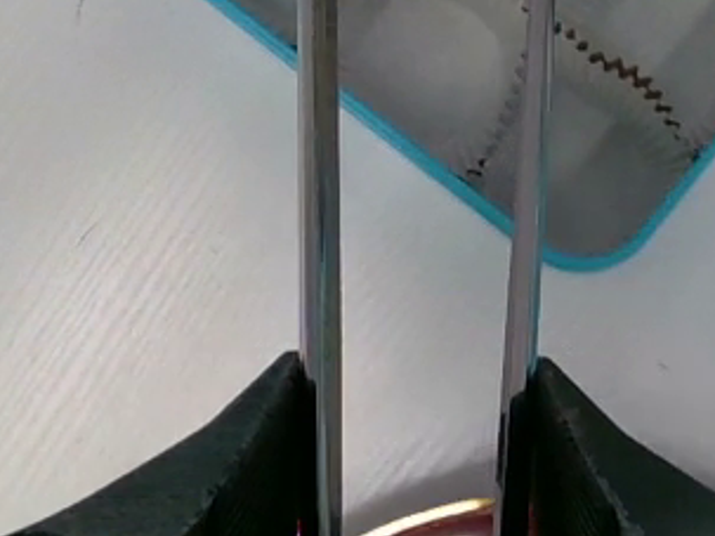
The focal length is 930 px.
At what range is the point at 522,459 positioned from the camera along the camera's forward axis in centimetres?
13.6

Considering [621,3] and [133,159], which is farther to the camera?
[133,159]

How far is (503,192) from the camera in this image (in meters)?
0.298

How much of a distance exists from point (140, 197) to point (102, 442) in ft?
0.285

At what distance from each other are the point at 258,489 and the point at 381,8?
9.41 inches

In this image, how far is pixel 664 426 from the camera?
0.969ft

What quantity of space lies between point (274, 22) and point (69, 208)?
98 millimetres

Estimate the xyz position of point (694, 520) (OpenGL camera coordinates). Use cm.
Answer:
(3.1, -2.3, -8.3)

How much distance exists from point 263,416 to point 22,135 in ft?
0.836

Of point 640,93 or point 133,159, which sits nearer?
point 640,93

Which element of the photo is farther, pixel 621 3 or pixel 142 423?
pixel 142 423

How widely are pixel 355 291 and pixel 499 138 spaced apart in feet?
0.233

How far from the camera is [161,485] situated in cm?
9.5

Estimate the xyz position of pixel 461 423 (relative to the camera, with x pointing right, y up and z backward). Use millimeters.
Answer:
(35, -52, -307)

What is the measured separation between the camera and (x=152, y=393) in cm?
32.7

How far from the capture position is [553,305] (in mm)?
303

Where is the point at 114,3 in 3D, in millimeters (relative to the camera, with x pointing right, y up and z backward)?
(-85, 93, -333)

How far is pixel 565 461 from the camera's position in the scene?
4.05 inches

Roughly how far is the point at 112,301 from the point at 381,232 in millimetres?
98

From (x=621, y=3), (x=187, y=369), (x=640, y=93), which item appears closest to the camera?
(x=640, y=93)

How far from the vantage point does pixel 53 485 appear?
33.3 centimetres

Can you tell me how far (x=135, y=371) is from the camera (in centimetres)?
32.9

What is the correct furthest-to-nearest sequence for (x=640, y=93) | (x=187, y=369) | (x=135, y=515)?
1. (x=187, y=369)
2. (x=640, y=93)
3. (x=135, y=515)
